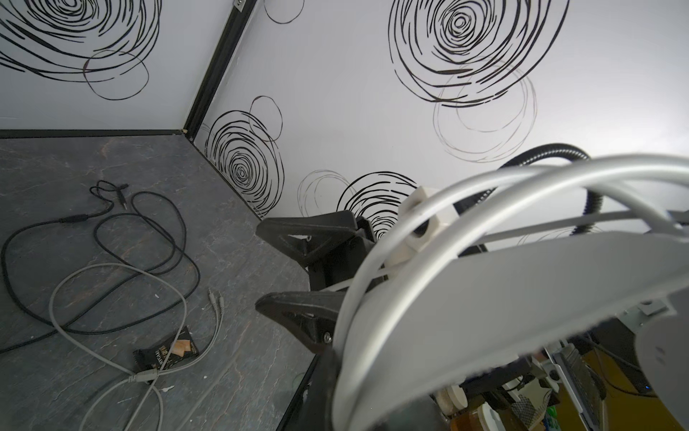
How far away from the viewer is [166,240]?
0.52m

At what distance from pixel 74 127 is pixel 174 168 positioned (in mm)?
199

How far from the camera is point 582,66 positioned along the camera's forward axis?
455mm

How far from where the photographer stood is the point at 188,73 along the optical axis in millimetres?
667

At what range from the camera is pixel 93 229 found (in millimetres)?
442

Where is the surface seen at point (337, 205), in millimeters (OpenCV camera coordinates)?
(-13, -38, 712)

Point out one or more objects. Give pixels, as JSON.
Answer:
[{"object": "black cable", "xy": [172, 243]}, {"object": "pale cable", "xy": [110, 361]}]

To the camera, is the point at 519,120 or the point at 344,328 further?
the point at 519,120

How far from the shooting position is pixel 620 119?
0.46 metres

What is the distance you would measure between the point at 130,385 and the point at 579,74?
0.92 meters

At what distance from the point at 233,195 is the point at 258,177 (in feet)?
0.32

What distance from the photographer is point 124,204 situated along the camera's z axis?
0.50 meters

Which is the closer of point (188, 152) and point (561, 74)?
point (561, 74)

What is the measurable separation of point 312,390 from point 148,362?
1.478 feet

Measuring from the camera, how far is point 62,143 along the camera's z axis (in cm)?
49.7

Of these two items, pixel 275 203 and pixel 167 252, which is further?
pixel 275 203

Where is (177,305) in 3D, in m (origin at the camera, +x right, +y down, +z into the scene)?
(-0.315, 0.154, 0.458)

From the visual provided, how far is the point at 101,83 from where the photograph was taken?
529mm
